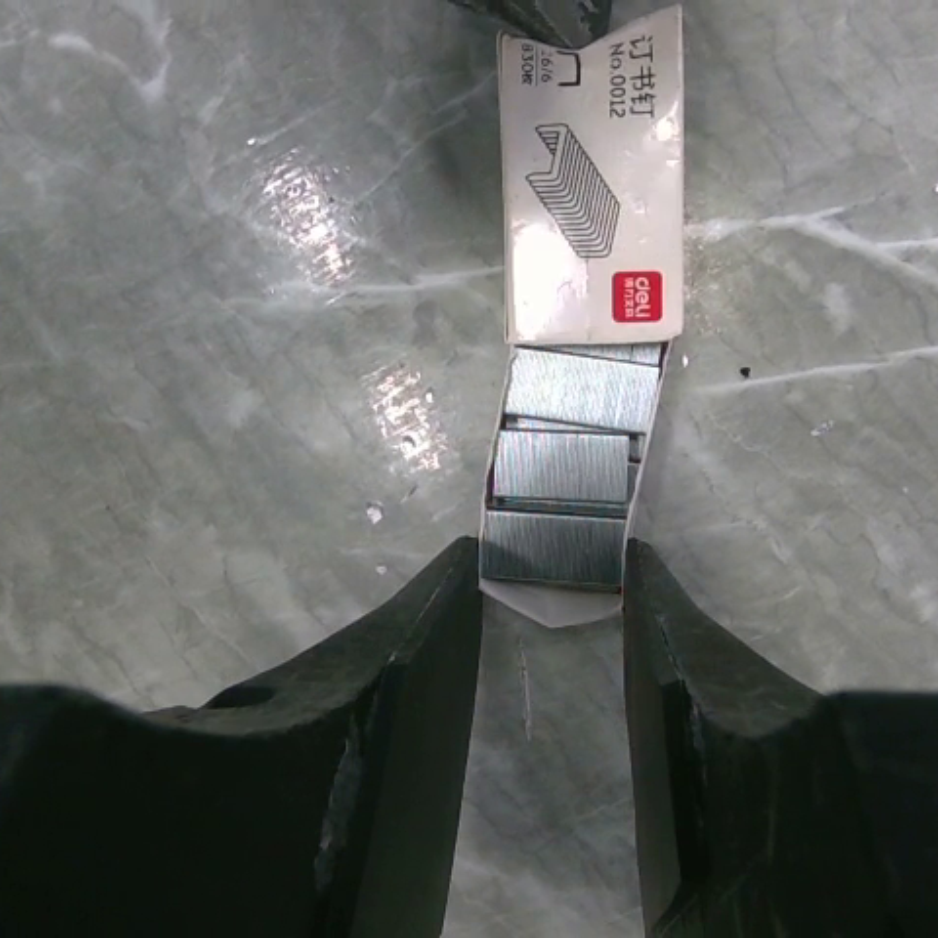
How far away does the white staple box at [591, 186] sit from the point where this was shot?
5.4 inches
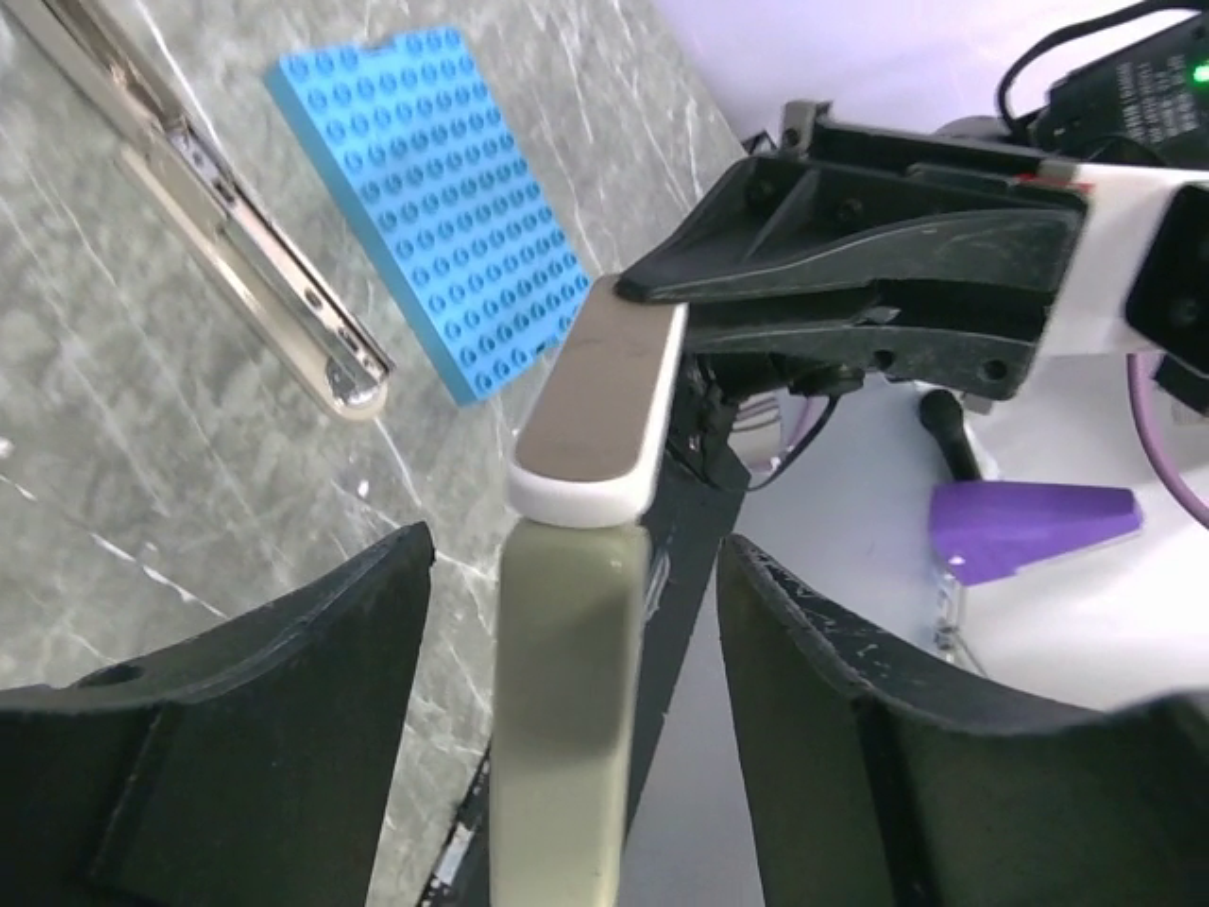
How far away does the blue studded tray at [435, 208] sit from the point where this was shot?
15.6 inches
